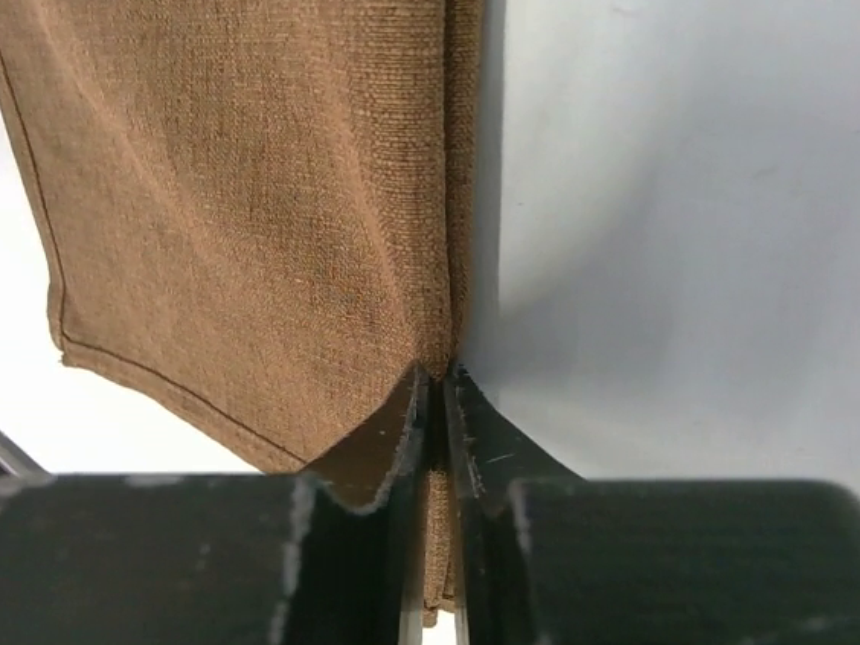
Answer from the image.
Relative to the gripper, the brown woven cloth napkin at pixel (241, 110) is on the left.
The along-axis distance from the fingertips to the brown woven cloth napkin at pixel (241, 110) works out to seven centimetres.
